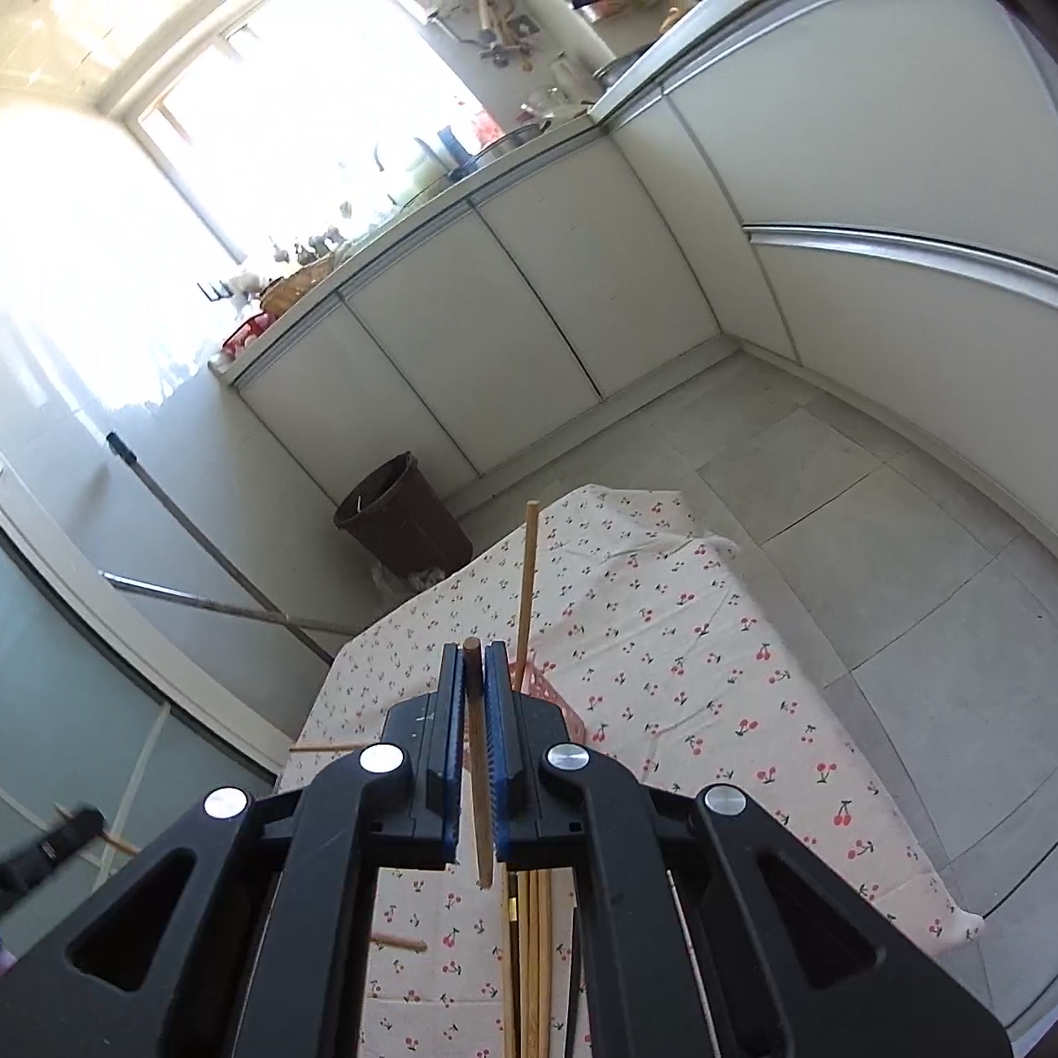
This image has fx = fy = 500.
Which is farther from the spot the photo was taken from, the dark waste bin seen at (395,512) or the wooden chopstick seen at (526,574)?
The dark waste bin

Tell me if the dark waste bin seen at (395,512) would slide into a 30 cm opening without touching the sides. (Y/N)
Y

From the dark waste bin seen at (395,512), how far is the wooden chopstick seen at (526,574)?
84 cm

